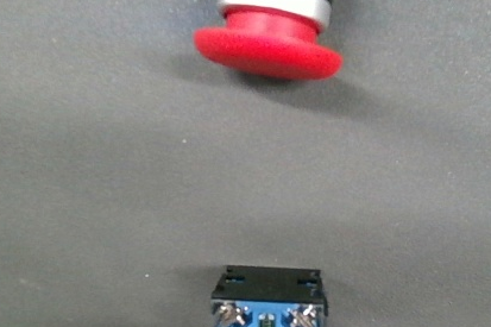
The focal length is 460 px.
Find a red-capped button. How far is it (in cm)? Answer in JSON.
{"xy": [260, 42], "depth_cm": 10.8}
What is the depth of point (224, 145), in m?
0.146
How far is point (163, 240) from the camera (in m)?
0.156
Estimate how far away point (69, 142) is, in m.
0.148
